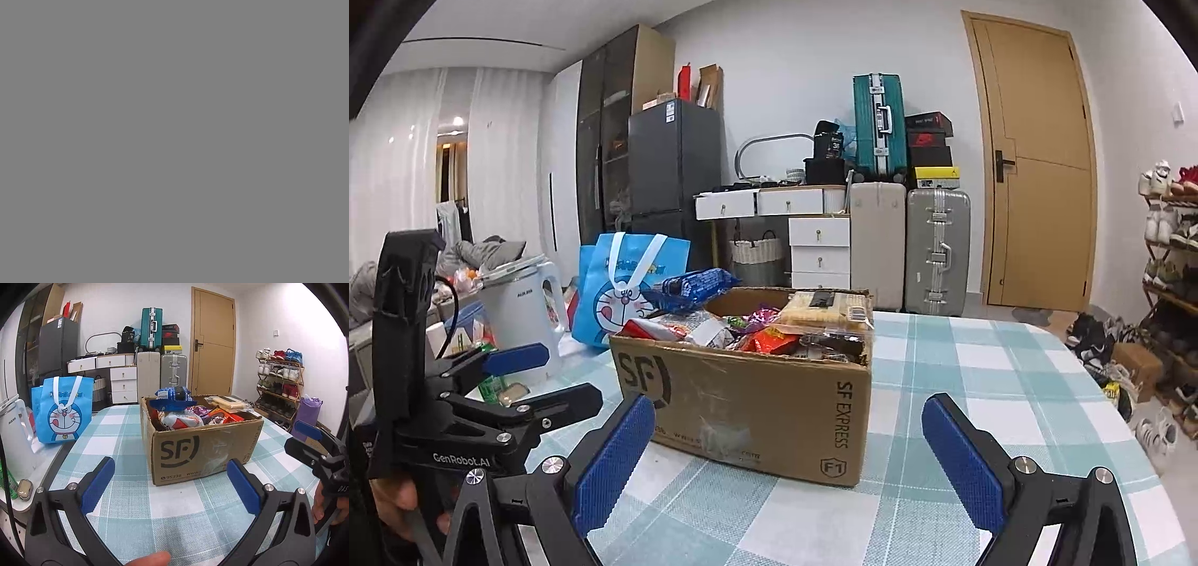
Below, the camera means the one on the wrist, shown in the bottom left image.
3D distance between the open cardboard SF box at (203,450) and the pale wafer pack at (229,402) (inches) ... 5.0
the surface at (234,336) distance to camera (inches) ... 84.8
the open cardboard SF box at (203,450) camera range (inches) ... 7.9
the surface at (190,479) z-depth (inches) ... 9.2
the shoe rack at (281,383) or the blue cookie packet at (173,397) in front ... blue cookie packet
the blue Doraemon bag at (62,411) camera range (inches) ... 16.0
